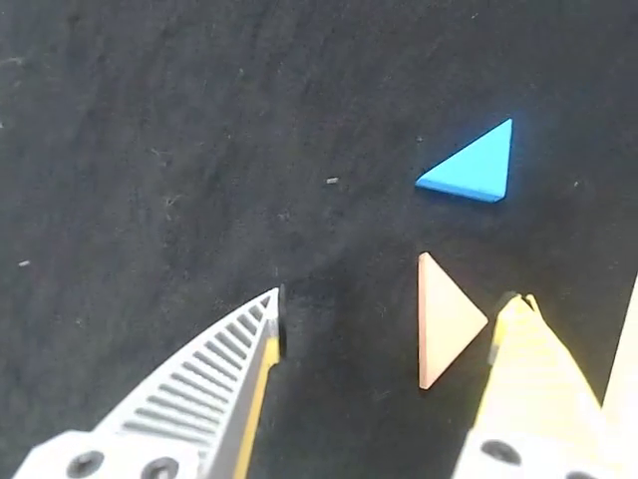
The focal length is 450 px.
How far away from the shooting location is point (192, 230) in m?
0.167

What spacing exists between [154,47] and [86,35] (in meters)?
0.025

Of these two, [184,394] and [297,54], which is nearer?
[184,394]

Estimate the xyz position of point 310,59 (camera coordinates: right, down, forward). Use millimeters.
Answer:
(1, -71, 184)

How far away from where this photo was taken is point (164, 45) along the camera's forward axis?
0.582ft

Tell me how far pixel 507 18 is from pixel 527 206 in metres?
0.084

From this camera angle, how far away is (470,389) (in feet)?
0.556

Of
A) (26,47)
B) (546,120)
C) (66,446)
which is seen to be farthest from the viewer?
(546,120)

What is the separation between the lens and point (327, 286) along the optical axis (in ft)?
0.555

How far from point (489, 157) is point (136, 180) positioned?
13.5cm

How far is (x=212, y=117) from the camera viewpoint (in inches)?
6.90

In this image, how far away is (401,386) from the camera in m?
0.166

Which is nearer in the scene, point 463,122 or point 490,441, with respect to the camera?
point 490,441

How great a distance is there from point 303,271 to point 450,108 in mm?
92

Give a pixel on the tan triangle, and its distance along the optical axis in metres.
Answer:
(444,319), 0.165 metres

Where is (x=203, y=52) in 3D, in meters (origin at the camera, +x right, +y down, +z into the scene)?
(-0.041, -0.071, 0.179)

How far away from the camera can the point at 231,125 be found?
0.176m

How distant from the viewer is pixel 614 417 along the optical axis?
17.4 centimetres
